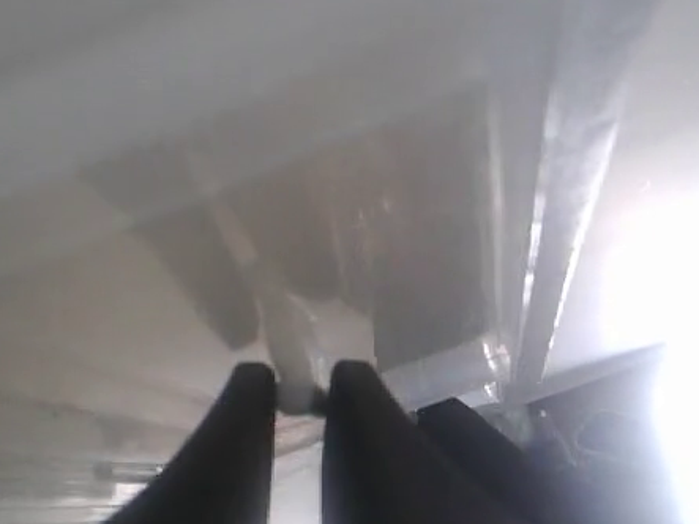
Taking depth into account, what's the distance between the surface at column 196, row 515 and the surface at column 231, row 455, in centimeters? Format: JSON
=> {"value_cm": 1.5}
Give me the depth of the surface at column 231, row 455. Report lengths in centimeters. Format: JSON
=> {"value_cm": 9.1}
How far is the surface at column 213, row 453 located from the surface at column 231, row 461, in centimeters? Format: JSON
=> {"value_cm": 0.2}
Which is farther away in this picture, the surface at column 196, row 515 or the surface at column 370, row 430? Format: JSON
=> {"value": "surface at column 370, row 430"}
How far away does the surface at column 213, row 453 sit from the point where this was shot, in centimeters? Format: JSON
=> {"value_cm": 8.9}
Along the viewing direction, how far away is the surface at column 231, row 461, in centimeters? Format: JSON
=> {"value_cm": 8.9}
